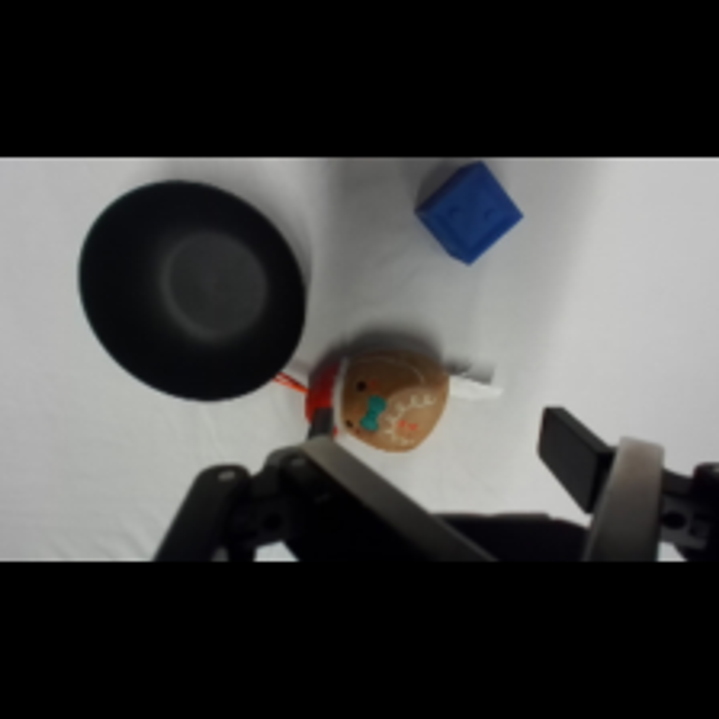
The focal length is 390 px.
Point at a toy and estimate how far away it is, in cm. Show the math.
Position in the image: (389, 402)
Endpoints: (365, 440), (404, 352)
Span in pixels = √((404 − 365)² + (440 − 352)²) = 96 px
Actual span ≈ 8.5 cm
Distance = focal length × actual span / span in pixels = 390 × 8.5 / 96 = 34.5 cm
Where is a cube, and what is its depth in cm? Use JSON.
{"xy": [470, 210], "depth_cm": 30.0}
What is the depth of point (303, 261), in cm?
35.8
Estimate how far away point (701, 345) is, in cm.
40.6
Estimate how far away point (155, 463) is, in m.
0.432
